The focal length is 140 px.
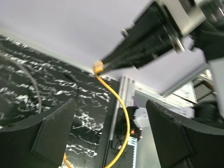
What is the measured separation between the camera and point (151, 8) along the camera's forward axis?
175mm

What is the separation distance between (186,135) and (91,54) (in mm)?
700

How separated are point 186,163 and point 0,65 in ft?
2.390

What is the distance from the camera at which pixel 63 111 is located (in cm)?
11.5

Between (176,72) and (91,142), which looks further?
(176,72)

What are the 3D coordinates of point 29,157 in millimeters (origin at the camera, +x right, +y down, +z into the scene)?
(-44, 38, 71)

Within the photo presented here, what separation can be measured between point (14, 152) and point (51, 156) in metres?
0.040

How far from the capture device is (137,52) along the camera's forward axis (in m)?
0.201

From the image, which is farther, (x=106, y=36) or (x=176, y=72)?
(x=176, y=72)

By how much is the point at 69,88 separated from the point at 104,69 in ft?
1.525

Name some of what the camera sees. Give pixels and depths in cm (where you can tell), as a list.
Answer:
- cable (127, 120)
- plug (98, 66): 21.2 cm

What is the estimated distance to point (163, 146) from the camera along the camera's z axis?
10.4cm

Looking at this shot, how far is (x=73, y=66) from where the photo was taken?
2.354 feet

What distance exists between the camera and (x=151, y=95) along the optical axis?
82.8 centimetres

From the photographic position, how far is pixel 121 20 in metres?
0.562

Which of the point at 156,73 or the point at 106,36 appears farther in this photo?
the point at 156,73

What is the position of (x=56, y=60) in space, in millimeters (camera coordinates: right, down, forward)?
(-289, -125, 693)

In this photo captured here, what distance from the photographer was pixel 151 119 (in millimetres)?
137
